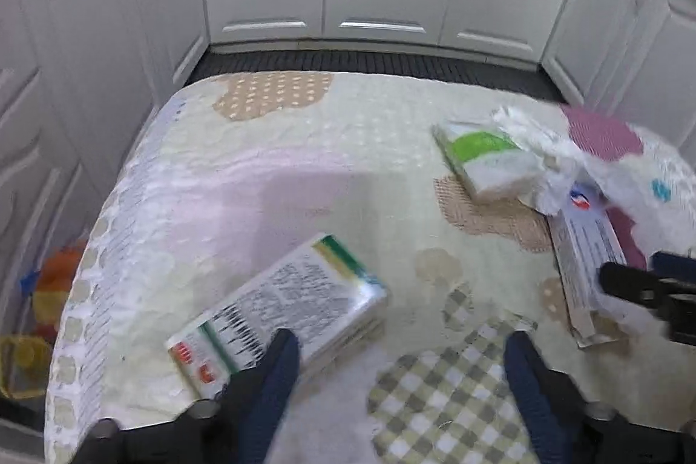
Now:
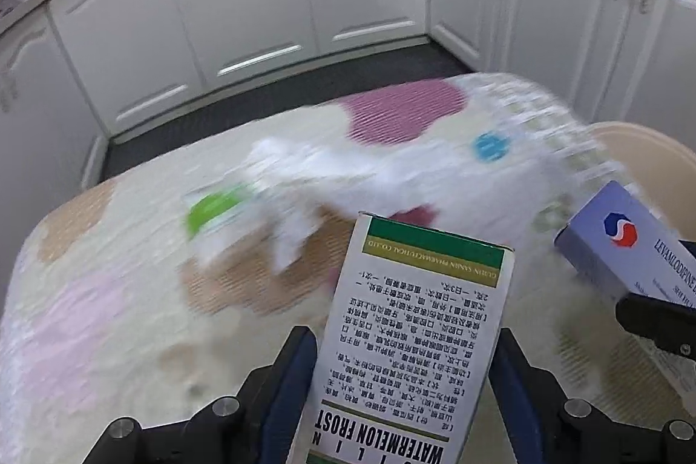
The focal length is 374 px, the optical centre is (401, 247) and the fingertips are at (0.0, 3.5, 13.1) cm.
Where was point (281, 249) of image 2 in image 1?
[544, 201]
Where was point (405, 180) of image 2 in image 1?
[622, 191]
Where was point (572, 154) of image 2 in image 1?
out of view
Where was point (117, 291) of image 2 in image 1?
[341, 177]
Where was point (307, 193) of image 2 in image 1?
[578, 170]
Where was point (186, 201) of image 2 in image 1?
[448, 127]
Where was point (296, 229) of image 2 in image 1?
[562, 192]
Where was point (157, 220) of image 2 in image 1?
[395, 130]
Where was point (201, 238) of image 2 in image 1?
[476, 165]
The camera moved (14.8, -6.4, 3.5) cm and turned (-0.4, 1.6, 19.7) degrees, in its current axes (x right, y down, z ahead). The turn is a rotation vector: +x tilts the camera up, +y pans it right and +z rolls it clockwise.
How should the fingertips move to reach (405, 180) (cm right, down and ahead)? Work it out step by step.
In image 1: (622, 191)
Lens distortion: too large to triangulate
Depth by eye ≈ 26.0 cm
Right of the camera = (x - centre x) * depth / focal length = (405 - 401) * 26.0 / 374 = 0.3 cm
Down from the camera = (y - centre y) * depth / focal length = (180 - 247) * 26.0 / 374 = -4.7 cm
From the fingertips = (right, down, depth) - fingertips = (0.3, -4.7, 26.0) - (0.0, 3.5, 13.1) = (0.3, -8.2, 12.9) cm
Would closing now pinch that exact spot? no
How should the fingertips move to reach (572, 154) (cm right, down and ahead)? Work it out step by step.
In image 1: out of view, so can't triangulate
Depth by eye ≈ 27.2 cm
Right of the camera ≈ 13.8 cm
Down from the camera ≈ -7.4 cm
From the fingertips = (right, down, depth) - fingertips = (13.8, -7.4, 27.2) - (0.0, 3.5, 13.1) = (13.8, -10.9, 14.1) cm
Would closing now pinch that exact spot? no
